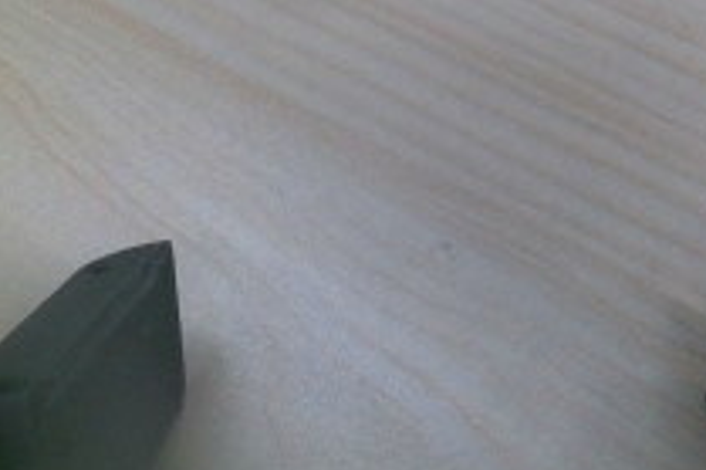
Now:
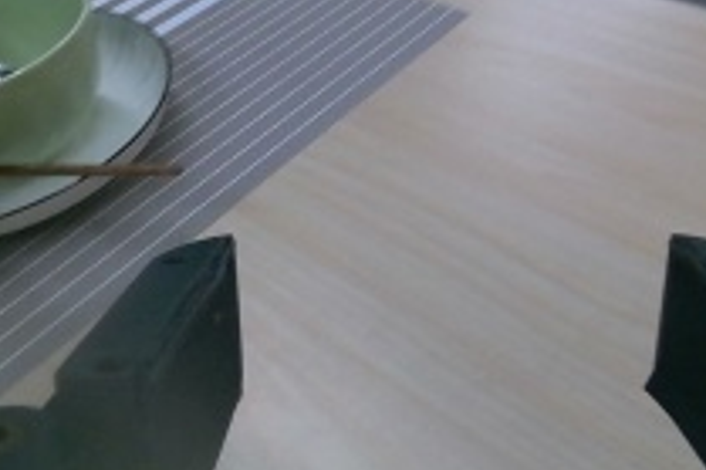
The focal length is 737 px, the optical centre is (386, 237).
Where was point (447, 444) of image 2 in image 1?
[211, 115]
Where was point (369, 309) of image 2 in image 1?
out of view
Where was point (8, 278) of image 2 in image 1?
out of view
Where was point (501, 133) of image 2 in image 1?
out of view
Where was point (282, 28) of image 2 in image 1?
out of view
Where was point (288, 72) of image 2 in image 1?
out of view
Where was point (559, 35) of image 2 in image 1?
out of view
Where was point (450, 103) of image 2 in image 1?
out of view
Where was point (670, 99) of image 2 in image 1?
out of view
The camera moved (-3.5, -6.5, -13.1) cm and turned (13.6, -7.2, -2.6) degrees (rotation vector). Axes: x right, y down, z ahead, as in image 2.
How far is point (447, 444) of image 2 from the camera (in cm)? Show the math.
Same point in image 1: (211, 115)
Lens distortion: small
With the camera's turn undone = (211, 115) rotated by (-13.6, 7.2, 2.6) degrees = (310, 287)
Shift in y = 287 - 444 = -157 px
Pixels from centre = 287 - 237 = 50 px
Depth = (focal length × move down - pixels from centre × move ahead) / shift = (737 × (-6.5) - 50 × (-13.1)) / (-157) = (-4790.5 - (-655)) / (-157) = -4135.5 / (-157) = 26.3 cm
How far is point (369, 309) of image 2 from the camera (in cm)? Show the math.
Same point in image 1: out of view, so can't triangulate
Depth by eye ≈ 30.5 cm
